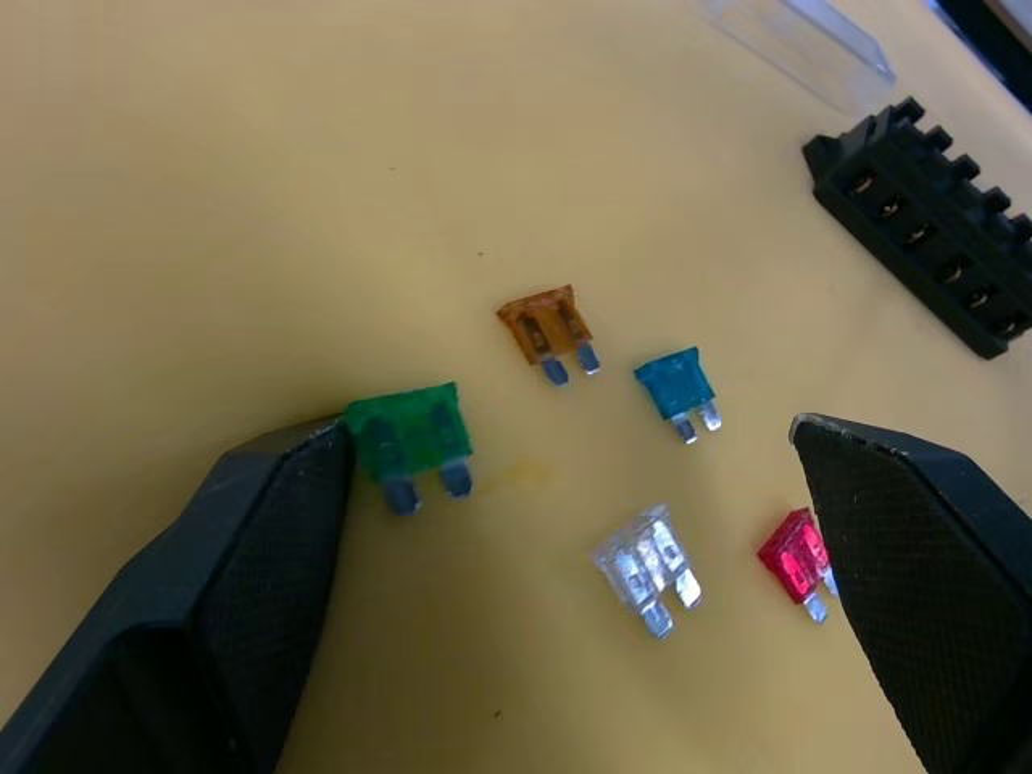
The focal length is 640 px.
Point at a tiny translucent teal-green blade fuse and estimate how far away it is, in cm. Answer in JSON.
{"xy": [410, 434], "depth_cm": 9.9}
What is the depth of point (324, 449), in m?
0.079
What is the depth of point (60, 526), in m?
0.075
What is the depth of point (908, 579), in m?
0.072
